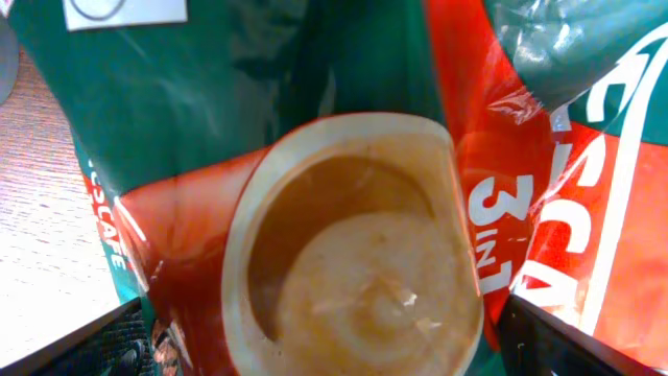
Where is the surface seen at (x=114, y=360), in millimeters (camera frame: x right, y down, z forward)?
(-49, 39, 76)

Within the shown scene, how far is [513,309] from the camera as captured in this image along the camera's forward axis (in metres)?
0.088

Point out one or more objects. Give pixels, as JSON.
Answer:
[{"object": "bag", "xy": [344, 209]}]

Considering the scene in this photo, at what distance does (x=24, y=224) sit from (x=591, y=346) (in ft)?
0.751

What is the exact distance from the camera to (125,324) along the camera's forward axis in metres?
0.078

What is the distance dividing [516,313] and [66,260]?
0.200 meters

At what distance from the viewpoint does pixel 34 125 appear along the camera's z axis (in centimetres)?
15.1

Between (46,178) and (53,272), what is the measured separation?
52 millimetres

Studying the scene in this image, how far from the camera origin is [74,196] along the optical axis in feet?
0.520

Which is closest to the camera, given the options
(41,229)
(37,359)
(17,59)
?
(37,359)

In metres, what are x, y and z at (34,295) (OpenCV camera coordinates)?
(-0.159, 0.058, 0.180)

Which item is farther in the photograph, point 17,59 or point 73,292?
point 73,292

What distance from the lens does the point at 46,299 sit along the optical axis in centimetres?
18.0

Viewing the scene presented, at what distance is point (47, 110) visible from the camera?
148 mm

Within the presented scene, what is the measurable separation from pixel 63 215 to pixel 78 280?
0.035m

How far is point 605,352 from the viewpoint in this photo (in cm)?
6.4

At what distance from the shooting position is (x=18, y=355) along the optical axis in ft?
0.641

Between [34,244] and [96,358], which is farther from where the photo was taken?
[34,244]
